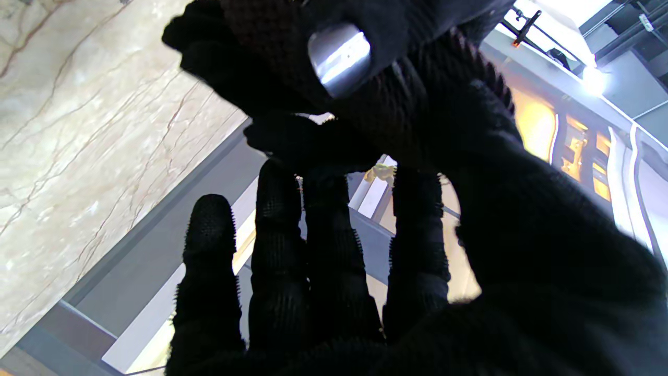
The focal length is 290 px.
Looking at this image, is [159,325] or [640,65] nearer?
[159,325]

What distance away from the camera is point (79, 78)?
18.4 centimetres

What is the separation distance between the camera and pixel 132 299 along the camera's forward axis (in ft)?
1.156

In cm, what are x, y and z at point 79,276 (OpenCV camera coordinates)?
(-30.9, 10.7, 34.1)

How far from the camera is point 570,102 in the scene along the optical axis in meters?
0.908

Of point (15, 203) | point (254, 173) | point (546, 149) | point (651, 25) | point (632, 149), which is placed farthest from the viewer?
point (651, 25)

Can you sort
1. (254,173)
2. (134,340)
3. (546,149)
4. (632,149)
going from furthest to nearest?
(632,149) → (546,149) → (254,173) → (134,340)

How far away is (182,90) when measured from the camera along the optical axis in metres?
0.296

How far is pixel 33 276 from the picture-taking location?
0.264m

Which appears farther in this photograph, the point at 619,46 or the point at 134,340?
the point at 619,46

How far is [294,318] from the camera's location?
0.281 feet

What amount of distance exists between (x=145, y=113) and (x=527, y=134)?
867 mm

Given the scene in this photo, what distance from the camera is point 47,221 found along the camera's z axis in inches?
9.40

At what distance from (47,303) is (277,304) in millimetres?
391

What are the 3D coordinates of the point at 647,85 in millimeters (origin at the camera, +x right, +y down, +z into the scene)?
(3188, -1044, 2822)

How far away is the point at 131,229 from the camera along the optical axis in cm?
38.9

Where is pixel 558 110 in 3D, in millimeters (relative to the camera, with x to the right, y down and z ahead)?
(687, -236, 865)

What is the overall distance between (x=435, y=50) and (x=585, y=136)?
1.050m

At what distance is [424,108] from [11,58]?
8.10 inches

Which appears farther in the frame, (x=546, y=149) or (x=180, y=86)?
(x=546, y=149)

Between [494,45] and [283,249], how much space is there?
43.81 inches

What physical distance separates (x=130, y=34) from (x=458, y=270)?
53.4 centimetres

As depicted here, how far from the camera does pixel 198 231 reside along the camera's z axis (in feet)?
0.342
